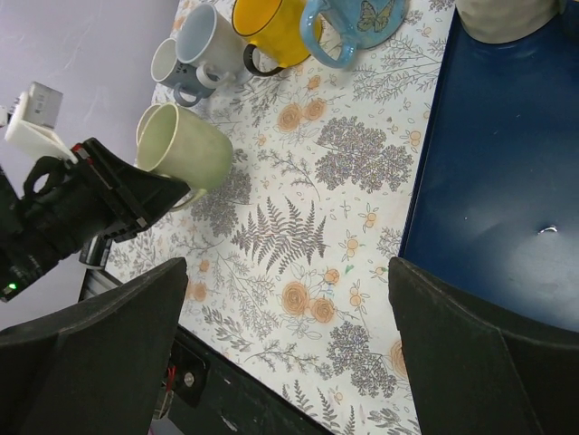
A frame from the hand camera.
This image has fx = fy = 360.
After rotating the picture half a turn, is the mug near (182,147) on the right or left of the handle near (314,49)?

Right

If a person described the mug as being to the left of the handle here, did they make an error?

No

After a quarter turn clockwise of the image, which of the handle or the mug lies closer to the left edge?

The mug

